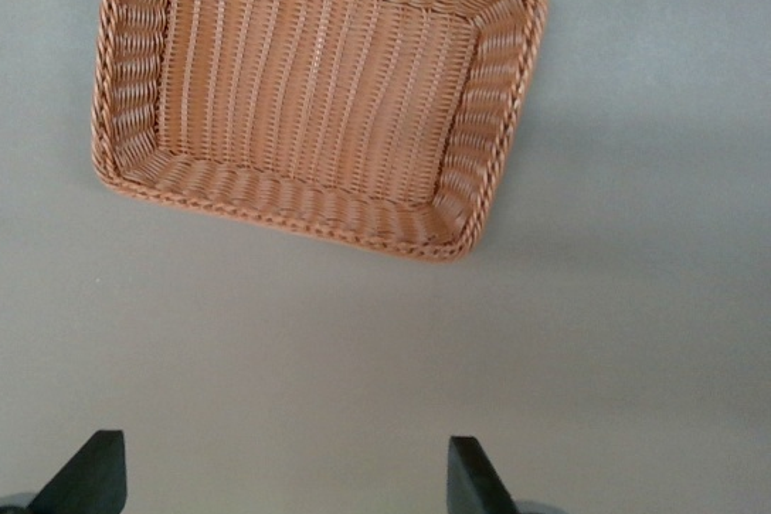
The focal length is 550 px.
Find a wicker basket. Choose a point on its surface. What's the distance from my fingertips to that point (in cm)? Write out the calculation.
Where the fingertips would meet: pixel (287, 465), depth: about 16.4 cm
Wicker basket: pixel (315, 75), depth: about 49.8 cm
Ahead = object depth - fingertip depth = 49.8 - 16.4 = 33.4 cm
Right of the fingertips: about 0.4 cm
Down from the fingertips: about -22.8 cm
Distance = sqrt(ahead^2 + right^2 + down^2) = sqrt(33.4^2 + 0.4^2 + (-22.8)^2) = 40.4 cm
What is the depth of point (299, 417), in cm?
61.7
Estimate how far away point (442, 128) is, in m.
0.509
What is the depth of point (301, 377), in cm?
60.1
